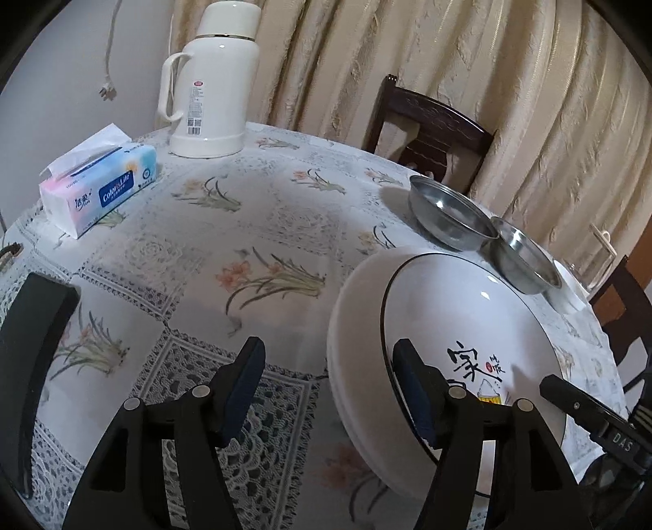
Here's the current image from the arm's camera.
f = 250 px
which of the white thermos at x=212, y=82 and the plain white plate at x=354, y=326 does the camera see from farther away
The white thermos
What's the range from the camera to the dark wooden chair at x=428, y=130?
633 mm
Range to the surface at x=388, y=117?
665 mm
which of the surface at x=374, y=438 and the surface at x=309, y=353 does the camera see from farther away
The surface at x=309, y=353
